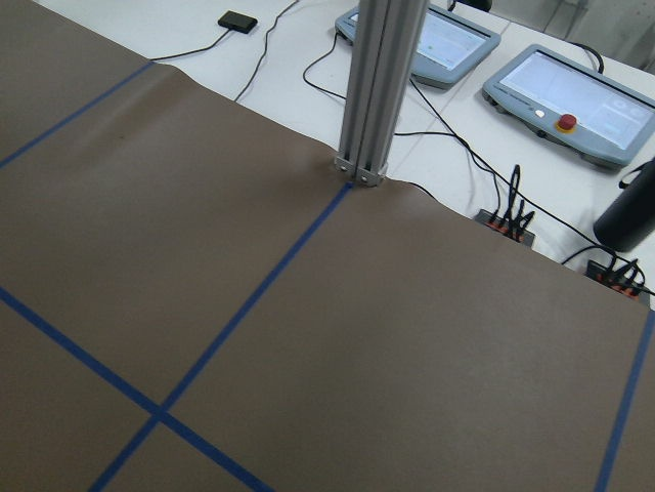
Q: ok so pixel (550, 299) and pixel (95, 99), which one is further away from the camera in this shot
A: pixel (95, 99)
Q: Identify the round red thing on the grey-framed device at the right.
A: It is a red push button that looks like an emergency stop.
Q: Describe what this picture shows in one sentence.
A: A brown surface marked with blue lines lies on a white table, with a metal post, cables and two tablet-like control devices along its far side.
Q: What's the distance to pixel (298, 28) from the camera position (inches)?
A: 38.2 in
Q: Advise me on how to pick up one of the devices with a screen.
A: Hold it by the frame and avoid pulling its cable.
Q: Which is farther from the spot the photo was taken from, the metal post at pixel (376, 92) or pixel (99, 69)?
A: pixel (99, 69)
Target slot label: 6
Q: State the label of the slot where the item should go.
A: Slot 6.
